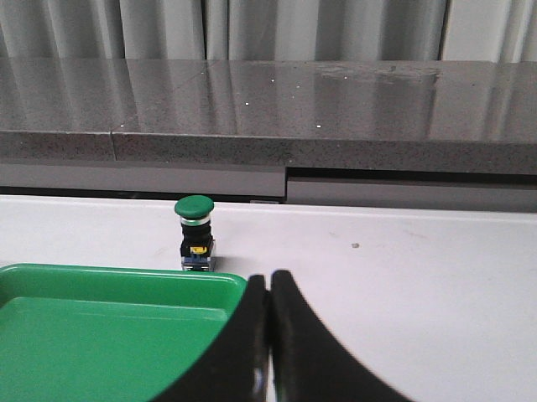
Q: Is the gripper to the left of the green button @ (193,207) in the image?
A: no
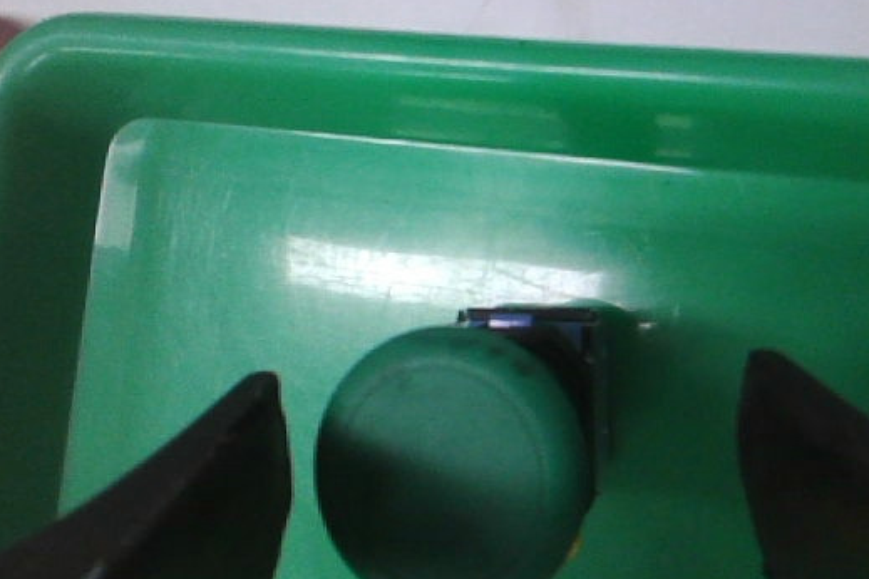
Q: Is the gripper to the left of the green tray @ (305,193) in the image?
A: no
